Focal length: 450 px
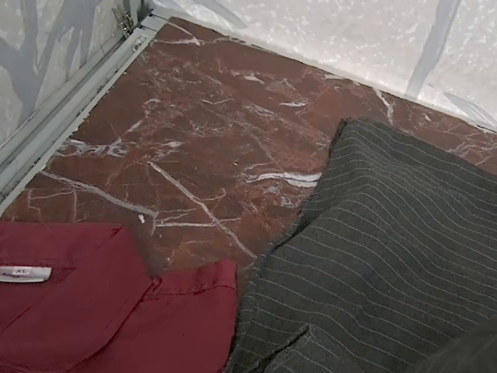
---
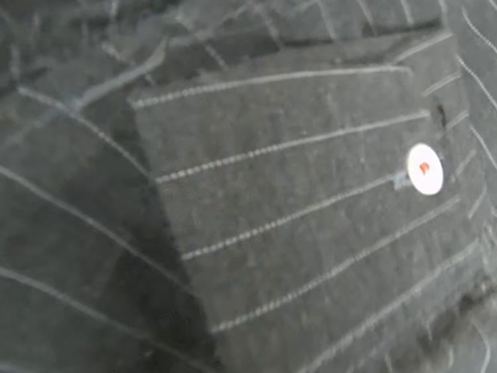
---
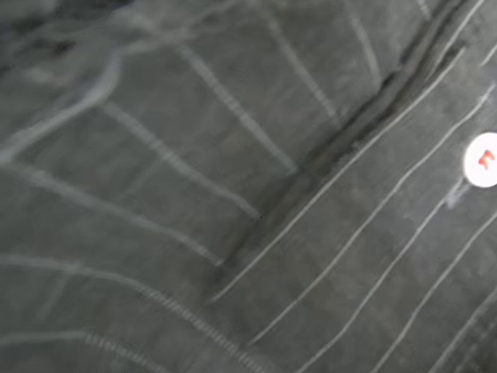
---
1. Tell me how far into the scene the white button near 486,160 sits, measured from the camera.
I'd say 9.8 cm.
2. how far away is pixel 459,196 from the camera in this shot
I'd say 9.8 cm.
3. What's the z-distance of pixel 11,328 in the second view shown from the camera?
Estimated at 7.2 cm.
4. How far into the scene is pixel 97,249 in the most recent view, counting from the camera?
Around 8.8 cm.
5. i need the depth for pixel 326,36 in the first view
It's about 59.6 cm away.
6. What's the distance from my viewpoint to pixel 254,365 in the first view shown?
Looks like 30.2 cm.
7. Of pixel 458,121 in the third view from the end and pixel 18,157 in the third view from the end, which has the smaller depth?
It looks like pixel 18,157 in the third view from the end is nearer.
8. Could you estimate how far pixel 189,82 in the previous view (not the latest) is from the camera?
Somewhere near 7.6 cm.
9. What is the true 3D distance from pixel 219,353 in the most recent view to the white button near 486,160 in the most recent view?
approx 7.3 cm
